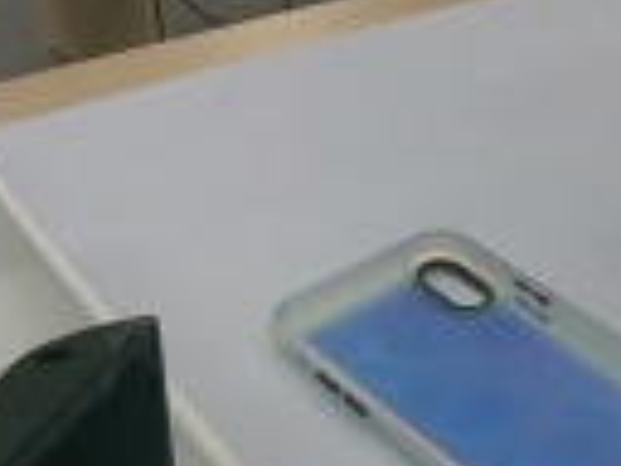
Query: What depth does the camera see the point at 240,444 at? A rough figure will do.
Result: The distance from the camera to the point at 240,444 is 28 cm.
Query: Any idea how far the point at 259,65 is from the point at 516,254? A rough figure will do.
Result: The real-world distance between the point at 259,65 and the point at 516,254 is approximately 20 cm.
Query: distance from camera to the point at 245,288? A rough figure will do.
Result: Measured from the camera, the point at 245,288 is 34 cm away.
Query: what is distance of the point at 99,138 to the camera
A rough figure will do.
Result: From the look of it, the point at 99,138 is 45 cm from the camera.
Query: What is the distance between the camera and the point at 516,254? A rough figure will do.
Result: The point at 516,254 has a depth from the camera of 35 cm.
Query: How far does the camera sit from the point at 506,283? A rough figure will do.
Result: The camera is separated from the point at 506,283 by 33 cm.
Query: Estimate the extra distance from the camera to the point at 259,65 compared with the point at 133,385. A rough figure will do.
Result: Along the optical axis, the point at 259,65 is offset behind the point at 133,385 by 41 cm.
